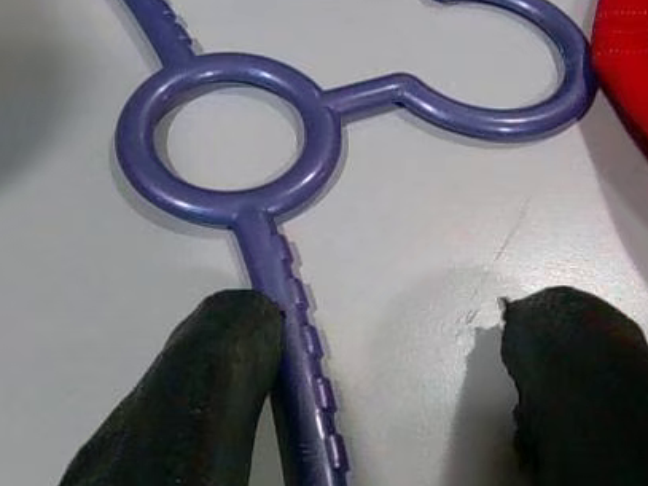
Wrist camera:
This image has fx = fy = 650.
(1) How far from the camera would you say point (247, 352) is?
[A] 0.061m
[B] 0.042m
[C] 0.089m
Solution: [C]
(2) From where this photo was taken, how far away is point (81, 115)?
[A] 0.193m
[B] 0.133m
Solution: [B]
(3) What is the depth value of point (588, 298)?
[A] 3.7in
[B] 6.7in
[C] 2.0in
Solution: [A]
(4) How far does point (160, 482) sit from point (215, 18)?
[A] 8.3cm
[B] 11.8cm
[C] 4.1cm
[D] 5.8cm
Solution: [B]
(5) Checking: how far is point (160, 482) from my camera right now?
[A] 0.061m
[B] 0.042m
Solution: [A]
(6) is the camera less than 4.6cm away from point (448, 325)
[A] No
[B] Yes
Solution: [A]
